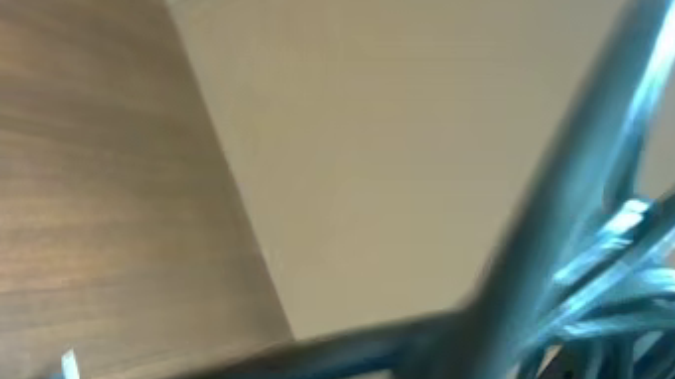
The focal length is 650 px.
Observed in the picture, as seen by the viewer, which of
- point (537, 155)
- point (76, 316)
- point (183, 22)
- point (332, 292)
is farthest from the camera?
point (183, 22)

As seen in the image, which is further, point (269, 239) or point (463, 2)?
point (269, 239)

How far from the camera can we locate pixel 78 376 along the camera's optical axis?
0.52m

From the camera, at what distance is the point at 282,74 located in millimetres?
880

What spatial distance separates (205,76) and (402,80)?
0.28 meters

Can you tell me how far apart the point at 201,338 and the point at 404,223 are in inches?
11.49

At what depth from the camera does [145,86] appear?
0.79 meters

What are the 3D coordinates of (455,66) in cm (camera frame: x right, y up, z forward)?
(14.7, 15.0, 80.4)

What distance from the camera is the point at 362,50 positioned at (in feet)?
2.76

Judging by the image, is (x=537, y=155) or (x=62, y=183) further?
(x=537, y=155)

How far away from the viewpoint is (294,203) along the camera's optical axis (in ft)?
2.86

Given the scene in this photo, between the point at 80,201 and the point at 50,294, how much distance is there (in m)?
0.11

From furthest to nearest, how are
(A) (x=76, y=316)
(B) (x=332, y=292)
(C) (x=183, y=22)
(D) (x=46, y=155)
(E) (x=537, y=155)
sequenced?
1. (C) (x=183, y=22)
2. (B) (x=332, y=292)
3. (E) (x=537, y=155)
4. (D) (x=46, y=155)
5. (A) (x=76, y=316)

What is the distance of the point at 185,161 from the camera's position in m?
0.81

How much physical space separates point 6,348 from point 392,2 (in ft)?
1.93

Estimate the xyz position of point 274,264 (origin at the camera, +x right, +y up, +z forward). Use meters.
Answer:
(-0.083, -0.104, 0.878)

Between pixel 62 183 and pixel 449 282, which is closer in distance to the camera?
pixel 62 183

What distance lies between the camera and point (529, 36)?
0.78 m

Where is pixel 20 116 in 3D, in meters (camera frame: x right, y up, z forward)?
(-0.276, 0.063, 0.590)

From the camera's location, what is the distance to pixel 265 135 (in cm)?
88.7

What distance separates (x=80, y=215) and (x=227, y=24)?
15.91 inches

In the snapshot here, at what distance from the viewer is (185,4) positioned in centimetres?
93.2

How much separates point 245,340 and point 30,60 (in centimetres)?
36.7
